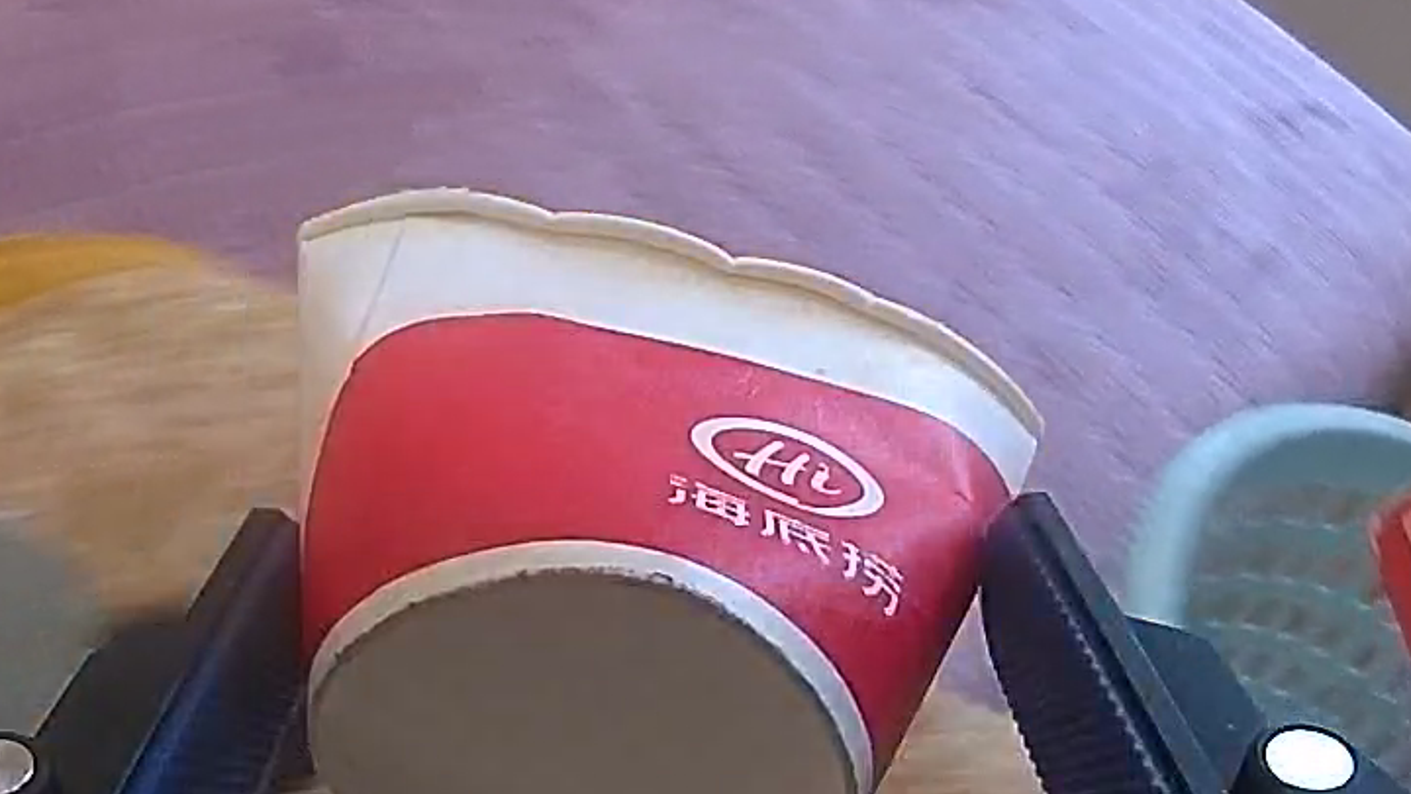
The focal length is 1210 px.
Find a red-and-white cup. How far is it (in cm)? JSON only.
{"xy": [651, 512], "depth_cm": 9.3}
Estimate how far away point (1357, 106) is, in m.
1.11
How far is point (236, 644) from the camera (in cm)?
8.8
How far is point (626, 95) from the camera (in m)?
0.76
